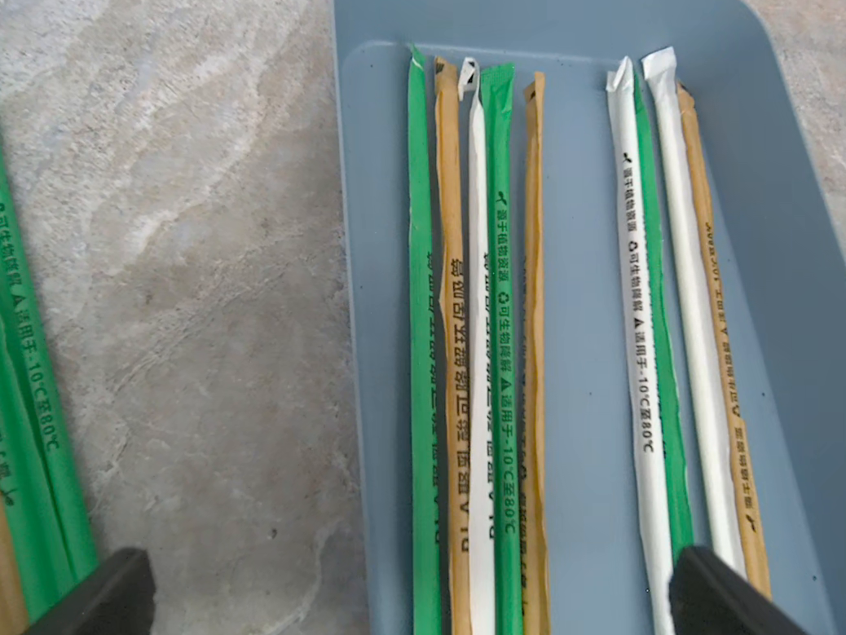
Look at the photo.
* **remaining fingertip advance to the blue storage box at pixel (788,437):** 99 mm.
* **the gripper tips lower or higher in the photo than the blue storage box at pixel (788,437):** Lower.
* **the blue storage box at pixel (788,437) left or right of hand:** Right.
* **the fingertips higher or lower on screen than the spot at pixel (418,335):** Lower.
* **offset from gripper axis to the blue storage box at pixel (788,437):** 145 mm right and 69 mm down.
